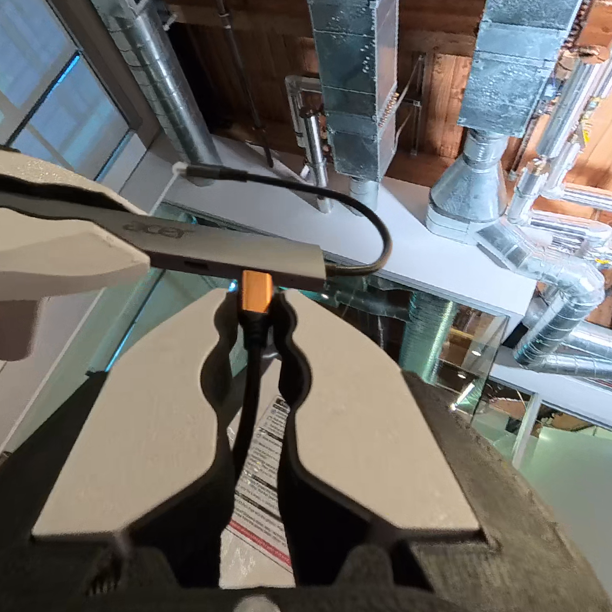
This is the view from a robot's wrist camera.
Looking at the surface at (375,79) and the surface at (488,535), what sits nearer the lens is the surface at (488,535).
distance from the surface at (466,334) to the surface at (408,246) is roughly 166 cm
The segment joining the surface at (535,393) and the surface at (432,169) has a length of 208 cm.
The surface at (432,169) lies at roughly 344 cm from the camera.
In camera coordinates, the surface at (421,404) has a depth of 9 cm.
The Euclidean distance from the surface at (488,535) to the surface at (421,404) measures 3 cm.
